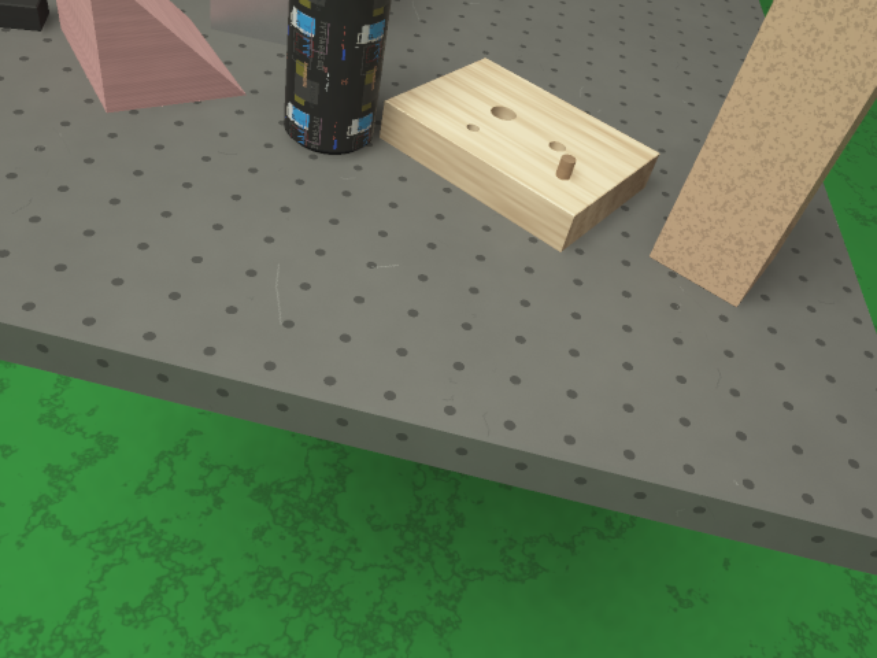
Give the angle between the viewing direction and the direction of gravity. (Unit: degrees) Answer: 45
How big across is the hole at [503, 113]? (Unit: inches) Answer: 0.6
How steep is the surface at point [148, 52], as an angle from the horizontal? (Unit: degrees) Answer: 90
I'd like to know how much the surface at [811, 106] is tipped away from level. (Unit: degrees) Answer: 90
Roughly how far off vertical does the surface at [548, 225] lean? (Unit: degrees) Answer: 0
